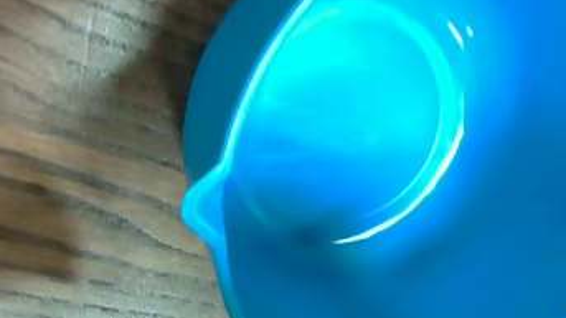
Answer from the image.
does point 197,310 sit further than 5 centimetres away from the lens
Yep
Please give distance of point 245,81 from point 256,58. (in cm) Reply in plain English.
The direct distance between point 245,81 and point 256,58 works out to 0.3 centimetres.
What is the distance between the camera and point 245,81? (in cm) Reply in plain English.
The distance between the lens and point 245,81 is 6.2 centimetres.
